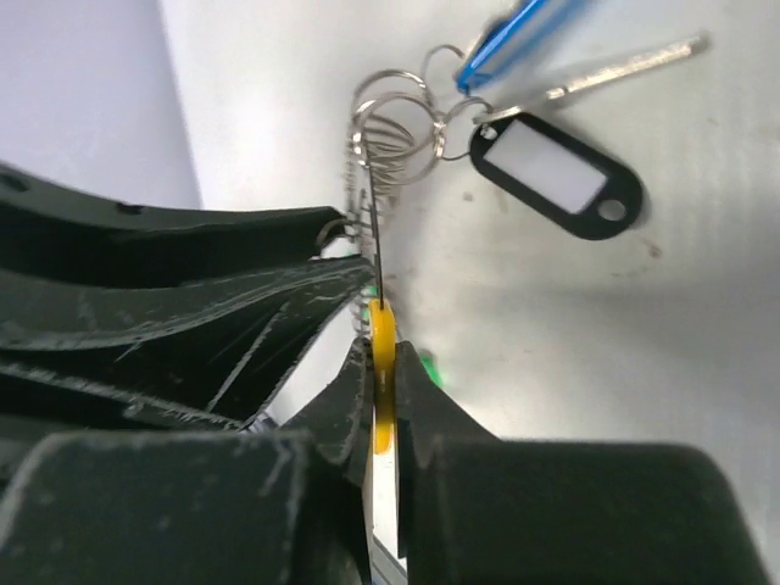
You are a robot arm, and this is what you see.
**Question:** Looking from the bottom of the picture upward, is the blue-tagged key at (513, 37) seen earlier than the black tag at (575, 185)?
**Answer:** No

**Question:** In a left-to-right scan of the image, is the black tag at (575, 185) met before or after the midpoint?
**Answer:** After

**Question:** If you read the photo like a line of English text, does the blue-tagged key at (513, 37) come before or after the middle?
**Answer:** After

